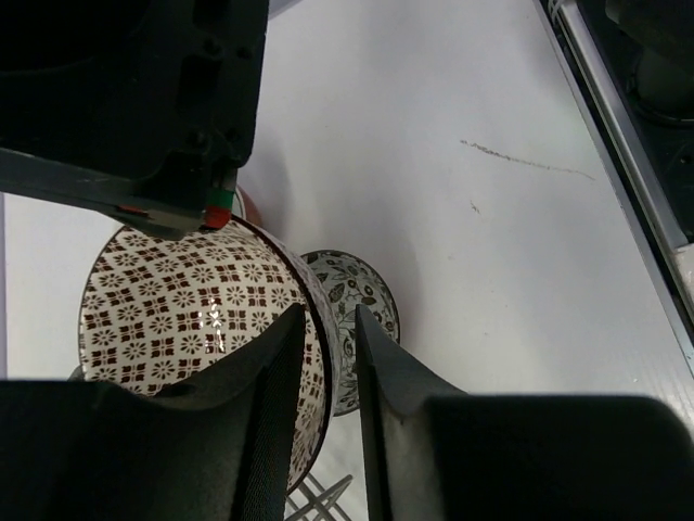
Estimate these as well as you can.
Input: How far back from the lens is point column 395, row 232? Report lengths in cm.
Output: 35 cm.
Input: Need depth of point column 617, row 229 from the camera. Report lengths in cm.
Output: 28 cm.
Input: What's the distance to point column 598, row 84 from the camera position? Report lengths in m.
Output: 0.29 m.
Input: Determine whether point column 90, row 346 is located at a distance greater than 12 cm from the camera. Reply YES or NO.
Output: YES.
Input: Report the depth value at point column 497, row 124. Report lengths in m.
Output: 0.33 m.
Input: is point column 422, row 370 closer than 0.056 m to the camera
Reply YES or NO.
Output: NO.
